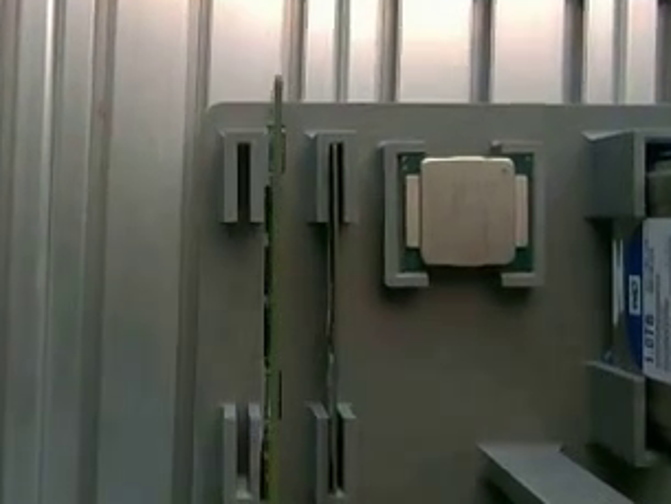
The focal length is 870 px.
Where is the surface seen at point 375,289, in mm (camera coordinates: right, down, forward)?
(15, 15, 361)

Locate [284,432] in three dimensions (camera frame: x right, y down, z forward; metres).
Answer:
(-0.021, 0.073, 0.357)

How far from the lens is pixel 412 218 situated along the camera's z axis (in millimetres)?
352

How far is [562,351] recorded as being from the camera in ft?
1.229

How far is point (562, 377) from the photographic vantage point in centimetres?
37.5

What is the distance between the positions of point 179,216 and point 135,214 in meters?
0.018

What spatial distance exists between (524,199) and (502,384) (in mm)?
77

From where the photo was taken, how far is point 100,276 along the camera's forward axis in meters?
0.353

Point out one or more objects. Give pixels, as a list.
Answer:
- ram [278, 315]

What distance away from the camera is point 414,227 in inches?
13.85

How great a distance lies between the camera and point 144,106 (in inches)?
13.96

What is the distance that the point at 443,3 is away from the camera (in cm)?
37.2

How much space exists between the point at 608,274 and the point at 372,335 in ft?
0.333

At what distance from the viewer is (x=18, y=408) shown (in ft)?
1.147

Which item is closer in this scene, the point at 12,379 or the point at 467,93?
the point at 12,379

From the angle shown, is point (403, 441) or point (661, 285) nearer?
point (661, 285)

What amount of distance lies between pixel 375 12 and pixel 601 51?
0.098m
